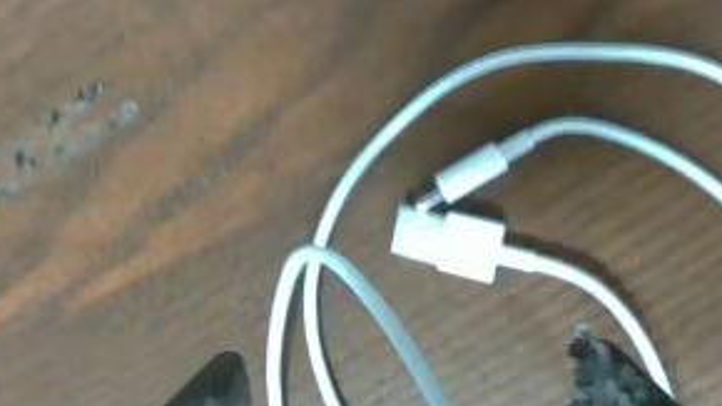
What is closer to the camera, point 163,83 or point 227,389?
point 227,389

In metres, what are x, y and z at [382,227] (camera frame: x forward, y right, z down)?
(0.202, 0.005, 0.006)

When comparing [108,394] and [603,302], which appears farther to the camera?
[108,394]

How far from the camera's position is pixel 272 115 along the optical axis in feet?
0.694

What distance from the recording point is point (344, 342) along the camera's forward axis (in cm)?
20.2

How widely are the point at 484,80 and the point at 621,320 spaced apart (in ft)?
0.214

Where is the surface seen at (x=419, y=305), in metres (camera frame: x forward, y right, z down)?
(0.198, 0.014, 0.024)

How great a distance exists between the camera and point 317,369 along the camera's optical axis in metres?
0.202

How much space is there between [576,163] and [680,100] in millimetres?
28

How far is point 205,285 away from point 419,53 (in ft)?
0.266

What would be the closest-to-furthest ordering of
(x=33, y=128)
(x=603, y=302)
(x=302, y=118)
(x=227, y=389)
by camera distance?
1. (x=227, y=389)
2. (x=603, y=302)
3. (x=302, y=118)
4. (x=33, y=128)

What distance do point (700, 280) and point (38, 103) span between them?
181mm

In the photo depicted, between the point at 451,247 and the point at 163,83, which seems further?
the point at 163,83

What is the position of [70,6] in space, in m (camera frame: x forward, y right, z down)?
(0.230, -0.083, -0.056)

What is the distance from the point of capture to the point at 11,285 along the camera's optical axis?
0.747ft

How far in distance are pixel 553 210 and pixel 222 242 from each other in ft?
0.278

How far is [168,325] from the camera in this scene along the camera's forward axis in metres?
0.214

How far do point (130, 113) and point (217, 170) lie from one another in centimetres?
3.1

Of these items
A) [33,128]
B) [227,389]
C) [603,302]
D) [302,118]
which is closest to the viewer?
[227,389]

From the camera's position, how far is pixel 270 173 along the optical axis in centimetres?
21.1

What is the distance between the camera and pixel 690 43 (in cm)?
18.5

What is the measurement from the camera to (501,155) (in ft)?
0.634

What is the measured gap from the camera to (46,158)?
0.748 feet
